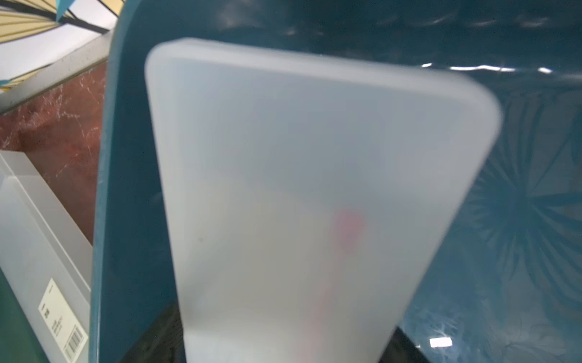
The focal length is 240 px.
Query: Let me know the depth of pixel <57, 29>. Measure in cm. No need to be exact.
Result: About 20 centimeters.
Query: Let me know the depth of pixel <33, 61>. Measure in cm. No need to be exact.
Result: About 23 centimeters.
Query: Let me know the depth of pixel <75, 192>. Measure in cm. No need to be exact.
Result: About 22 centimeters.
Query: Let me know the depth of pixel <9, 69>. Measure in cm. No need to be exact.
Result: About 23 centimeters.
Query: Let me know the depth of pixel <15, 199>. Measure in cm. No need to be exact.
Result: About 19 centimeters.
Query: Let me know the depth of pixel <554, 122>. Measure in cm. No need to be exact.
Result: About 12 centimeters.
